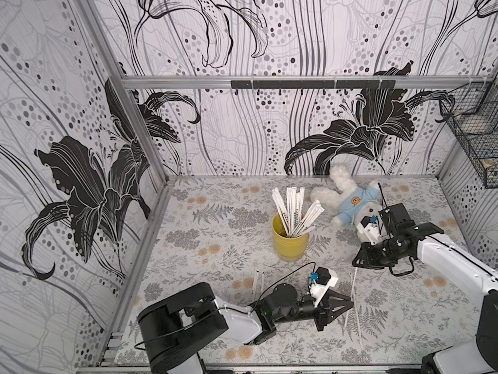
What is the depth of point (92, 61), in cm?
82.7
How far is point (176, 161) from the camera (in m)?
1.216
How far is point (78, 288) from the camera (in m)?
0.791
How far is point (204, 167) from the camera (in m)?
1.237
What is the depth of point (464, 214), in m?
1.131
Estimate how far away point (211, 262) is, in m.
0.989
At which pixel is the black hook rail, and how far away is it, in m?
(234, 84), 0.920 m
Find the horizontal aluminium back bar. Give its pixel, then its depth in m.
(306, 82), 0.949 m
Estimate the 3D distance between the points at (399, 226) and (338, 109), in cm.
52.6
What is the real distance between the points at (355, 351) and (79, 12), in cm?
116.4
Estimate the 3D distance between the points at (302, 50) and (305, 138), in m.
0.327
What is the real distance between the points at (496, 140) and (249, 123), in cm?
81.8
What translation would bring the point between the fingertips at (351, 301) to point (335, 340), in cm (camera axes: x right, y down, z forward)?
-3.0, 13.3, 7.7
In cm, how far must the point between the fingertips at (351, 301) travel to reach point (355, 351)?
16.6
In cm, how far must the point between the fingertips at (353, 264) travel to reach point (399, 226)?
21.6
